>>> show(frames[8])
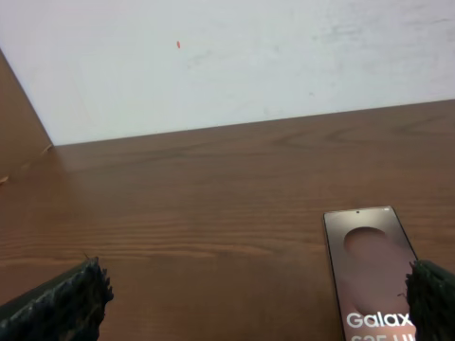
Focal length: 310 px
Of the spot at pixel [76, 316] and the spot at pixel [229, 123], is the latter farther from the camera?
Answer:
Yes
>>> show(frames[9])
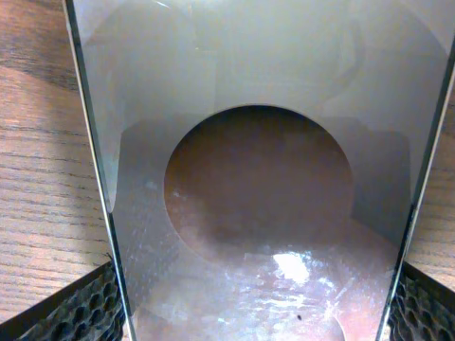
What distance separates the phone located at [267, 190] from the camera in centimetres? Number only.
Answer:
8.1
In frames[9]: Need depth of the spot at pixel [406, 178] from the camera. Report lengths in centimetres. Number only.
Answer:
7.8
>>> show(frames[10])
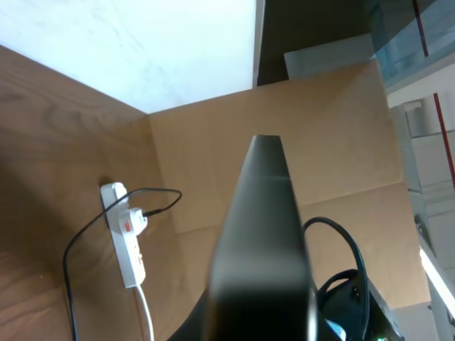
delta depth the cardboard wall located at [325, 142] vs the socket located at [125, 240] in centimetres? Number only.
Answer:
37.6
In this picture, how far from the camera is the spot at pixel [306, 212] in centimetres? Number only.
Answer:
100.2
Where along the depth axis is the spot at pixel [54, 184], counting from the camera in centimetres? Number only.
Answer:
47.7
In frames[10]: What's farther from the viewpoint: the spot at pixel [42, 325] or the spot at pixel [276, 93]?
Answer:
spot at pixel [276, 93]
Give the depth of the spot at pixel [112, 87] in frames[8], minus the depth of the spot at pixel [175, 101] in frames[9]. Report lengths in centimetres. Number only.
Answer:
55.4
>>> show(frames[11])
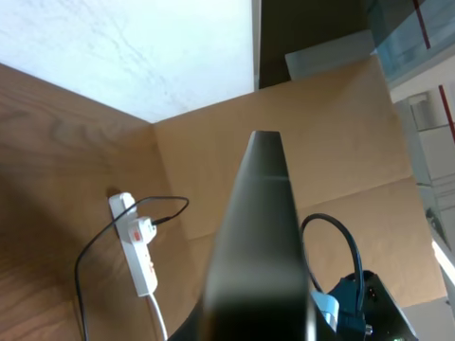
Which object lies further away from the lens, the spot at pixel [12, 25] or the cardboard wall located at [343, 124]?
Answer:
cardboard wall located at [343, 124]
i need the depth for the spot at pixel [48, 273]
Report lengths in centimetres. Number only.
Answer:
40.8
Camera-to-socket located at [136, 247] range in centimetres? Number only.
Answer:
61.3
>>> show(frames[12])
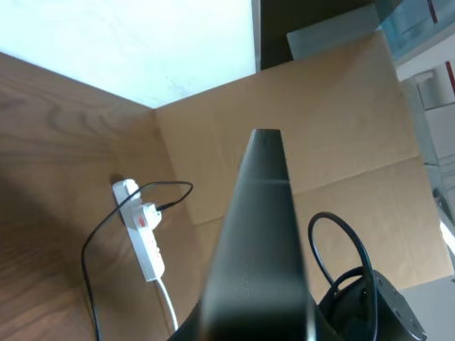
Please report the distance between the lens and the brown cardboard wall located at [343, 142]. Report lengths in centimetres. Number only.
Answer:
95.9
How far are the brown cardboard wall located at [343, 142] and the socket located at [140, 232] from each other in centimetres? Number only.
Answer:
67.6
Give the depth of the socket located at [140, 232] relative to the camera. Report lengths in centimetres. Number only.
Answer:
60.9
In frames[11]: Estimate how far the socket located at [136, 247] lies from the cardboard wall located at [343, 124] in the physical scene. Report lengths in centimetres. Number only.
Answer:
72.1
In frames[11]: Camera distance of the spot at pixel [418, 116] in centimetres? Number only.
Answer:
299.6
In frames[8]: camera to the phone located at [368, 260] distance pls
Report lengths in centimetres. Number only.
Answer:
28.0
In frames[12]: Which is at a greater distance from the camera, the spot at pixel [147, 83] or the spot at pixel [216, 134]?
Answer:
spot at pixel [216, 134]
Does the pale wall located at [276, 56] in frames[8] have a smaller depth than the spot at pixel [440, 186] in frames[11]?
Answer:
Yes
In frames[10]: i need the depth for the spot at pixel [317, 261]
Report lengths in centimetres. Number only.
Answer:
100.5
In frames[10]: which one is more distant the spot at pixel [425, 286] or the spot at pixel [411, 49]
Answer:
spot at pixel [411, 49]
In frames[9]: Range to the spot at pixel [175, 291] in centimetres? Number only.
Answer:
9.6
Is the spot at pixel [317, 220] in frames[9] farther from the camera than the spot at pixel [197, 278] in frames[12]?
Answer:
No
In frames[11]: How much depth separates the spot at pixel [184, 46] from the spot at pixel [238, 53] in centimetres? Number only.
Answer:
9.7
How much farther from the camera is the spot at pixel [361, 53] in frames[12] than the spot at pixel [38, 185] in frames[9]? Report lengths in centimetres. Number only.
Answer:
83.7
